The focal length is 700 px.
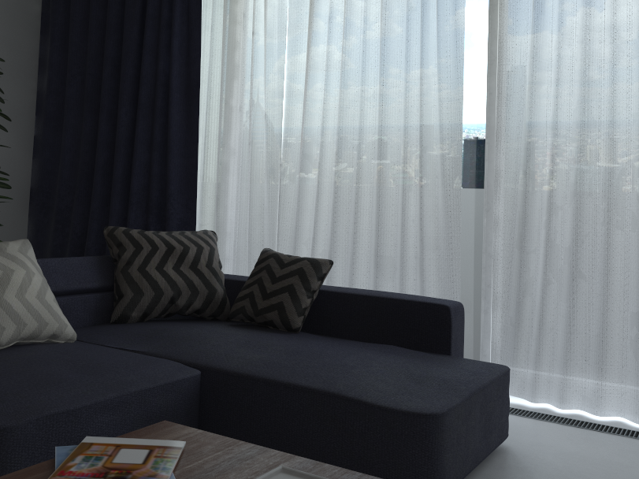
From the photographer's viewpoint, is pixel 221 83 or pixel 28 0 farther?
pixel 28 0

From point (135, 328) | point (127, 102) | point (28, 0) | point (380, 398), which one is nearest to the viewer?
point (380, 398)

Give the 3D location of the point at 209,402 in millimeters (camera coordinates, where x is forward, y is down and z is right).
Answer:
(2513, 567, -389)

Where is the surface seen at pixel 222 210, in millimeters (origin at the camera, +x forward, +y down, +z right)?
(4325, -179, -604)

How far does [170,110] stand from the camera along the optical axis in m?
4.42

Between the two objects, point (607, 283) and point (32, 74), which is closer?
point (607, 283)

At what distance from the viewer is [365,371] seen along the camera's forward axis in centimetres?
248

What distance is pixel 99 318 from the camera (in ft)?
10.5

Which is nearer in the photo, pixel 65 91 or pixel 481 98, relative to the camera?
pixel 481 98

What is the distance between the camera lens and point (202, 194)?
4.41m

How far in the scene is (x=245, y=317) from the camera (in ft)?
10.5

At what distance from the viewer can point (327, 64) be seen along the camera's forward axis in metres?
3.94

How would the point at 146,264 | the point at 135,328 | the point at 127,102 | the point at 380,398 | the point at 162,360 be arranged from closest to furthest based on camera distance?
the point at 380,398 < the point at 162,360 < the point at 135,328 < the point at 146,264 < the point at 127,102

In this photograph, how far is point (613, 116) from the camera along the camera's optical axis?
124 inches

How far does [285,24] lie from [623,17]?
1878 mm

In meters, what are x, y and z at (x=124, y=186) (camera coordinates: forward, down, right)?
(4.68, -0.36, -1.33)

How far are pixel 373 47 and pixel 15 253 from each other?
7.22 ft

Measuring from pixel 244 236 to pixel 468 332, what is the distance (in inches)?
57.0

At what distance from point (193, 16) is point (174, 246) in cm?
179

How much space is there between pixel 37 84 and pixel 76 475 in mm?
4446

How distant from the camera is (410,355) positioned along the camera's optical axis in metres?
2.79

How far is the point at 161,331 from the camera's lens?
9.64 ft

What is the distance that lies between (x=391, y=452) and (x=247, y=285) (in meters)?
1.32
